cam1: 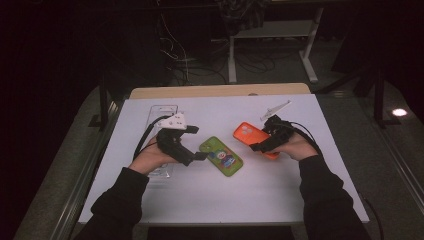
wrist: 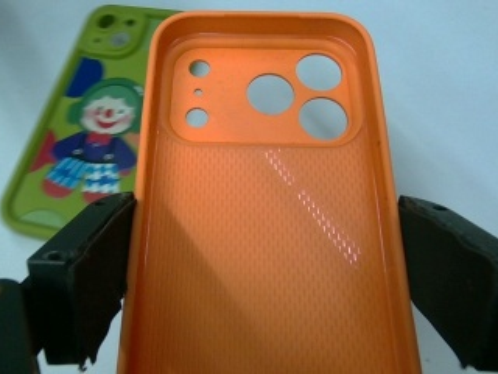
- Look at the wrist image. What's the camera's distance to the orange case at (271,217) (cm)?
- About 9.1 cm.
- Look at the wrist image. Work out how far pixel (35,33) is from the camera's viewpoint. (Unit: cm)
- I'd estimate 22.3 cm.
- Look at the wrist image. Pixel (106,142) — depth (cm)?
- That's 17.7 cm.
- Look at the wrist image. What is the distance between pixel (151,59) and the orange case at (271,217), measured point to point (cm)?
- Estimated: 5.7 cm.
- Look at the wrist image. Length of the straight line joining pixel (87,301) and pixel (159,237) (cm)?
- Straight line: 2.8 cm.
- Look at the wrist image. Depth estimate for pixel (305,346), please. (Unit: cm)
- About 8.0 cm from the camera.
